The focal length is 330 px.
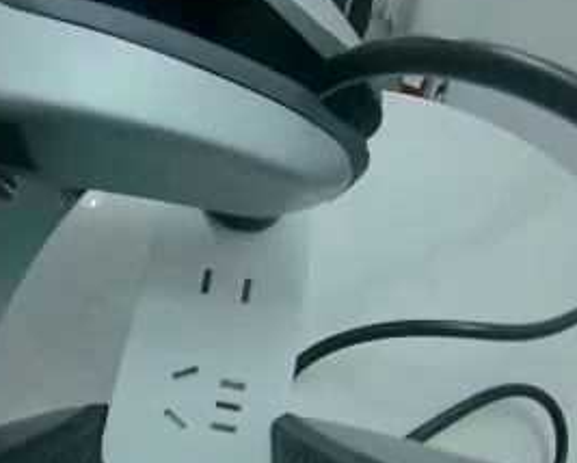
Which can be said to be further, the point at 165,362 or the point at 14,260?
the point at 14,260

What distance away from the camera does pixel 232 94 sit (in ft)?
0.209

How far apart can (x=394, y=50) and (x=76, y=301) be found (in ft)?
0.533

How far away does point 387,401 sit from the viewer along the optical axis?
148mm

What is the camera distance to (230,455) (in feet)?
0.229

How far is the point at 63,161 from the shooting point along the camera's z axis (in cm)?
6.1

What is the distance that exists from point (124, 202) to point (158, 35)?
0.473ft

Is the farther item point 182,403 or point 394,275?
point 394,275

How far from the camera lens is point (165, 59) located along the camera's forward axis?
0.192ft

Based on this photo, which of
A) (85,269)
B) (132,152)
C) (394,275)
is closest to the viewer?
(132,152)

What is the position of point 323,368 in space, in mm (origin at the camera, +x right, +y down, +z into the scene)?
(18, 64, 151)

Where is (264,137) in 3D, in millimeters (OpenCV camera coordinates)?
(-4, -19, 66)

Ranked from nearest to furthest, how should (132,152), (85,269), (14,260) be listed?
(132,152) < (85,269) < (14,260)

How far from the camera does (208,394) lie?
76 mm

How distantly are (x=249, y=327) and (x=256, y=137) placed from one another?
52mm

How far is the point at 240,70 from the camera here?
6.6 centimetres

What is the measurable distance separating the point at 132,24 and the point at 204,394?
8.8cm

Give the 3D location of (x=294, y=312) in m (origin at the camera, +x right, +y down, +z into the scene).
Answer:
(0.002, 0.024, 0.096)

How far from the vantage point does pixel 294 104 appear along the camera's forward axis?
70mm

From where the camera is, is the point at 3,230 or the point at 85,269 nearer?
the point at 85,269

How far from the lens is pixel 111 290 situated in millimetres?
145

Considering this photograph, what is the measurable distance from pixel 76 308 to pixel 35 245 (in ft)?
4.137
